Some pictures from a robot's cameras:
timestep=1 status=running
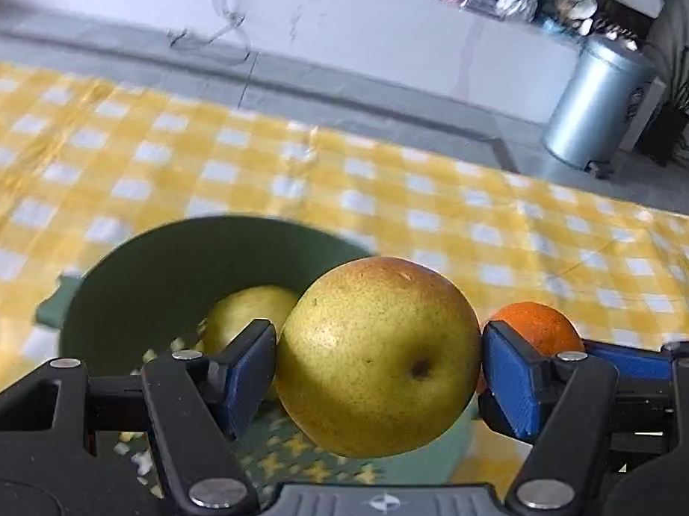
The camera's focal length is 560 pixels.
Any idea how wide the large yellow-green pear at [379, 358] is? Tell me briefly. 0.052 m, roughly.
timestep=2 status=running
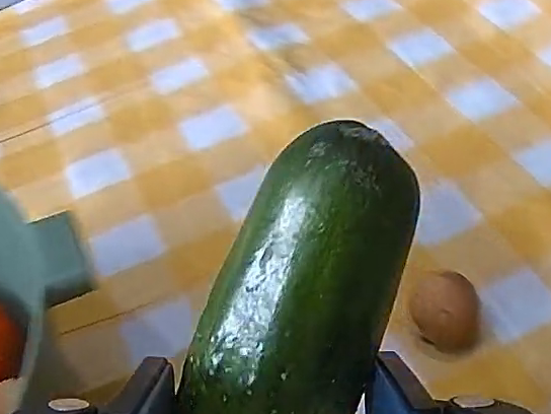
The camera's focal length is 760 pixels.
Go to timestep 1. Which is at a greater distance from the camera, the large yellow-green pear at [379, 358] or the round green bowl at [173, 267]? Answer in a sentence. The round green bowl is more distant.
